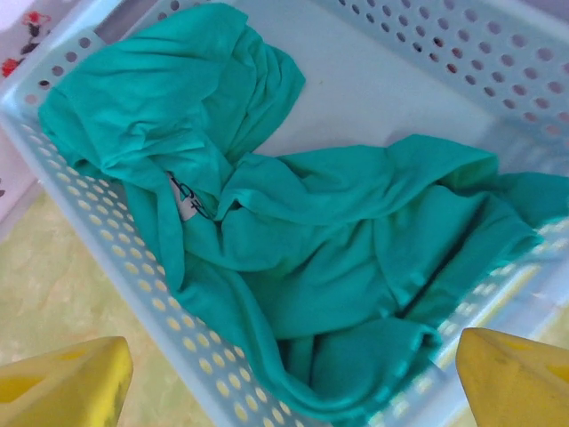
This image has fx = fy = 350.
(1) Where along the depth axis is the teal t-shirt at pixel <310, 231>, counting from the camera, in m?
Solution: 0.229 m
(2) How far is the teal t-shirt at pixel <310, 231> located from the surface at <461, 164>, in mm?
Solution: 100 mm
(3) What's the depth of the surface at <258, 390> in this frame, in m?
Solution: 0.199 m
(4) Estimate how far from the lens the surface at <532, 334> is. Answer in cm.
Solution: 14.0 cm
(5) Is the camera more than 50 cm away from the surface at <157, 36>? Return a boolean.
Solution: false
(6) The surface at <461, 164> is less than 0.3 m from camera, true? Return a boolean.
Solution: true
